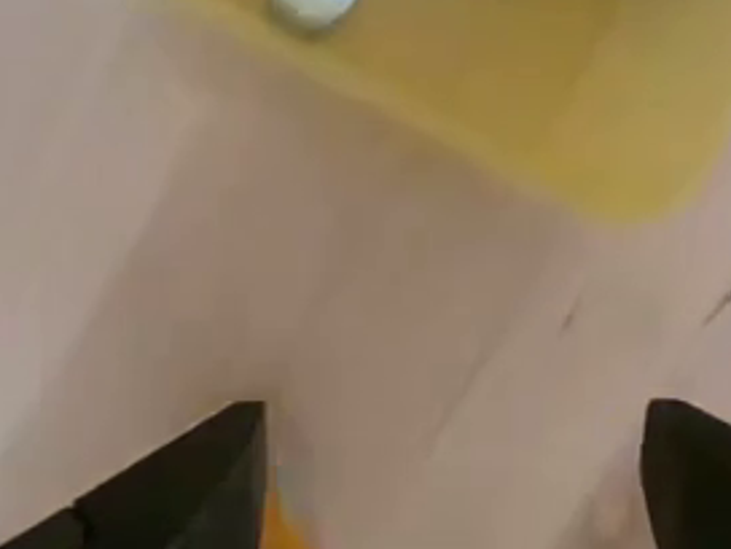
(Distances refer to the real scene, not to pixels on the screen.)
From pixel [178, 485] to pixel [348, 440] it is 145 millimeters.
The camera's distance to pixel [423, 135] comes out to 223 millimeters.
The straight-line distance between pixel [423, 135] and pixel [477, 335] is 55 millimeters.
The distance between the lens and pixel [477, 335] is 234 millimeters.
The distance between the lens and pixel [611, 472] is 247 millimeters.
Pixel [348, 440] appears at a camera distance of 232 millimeters.
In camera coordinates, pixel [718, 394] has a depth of 250 millimeters.
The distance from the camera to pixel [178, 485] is 89 millimeters.
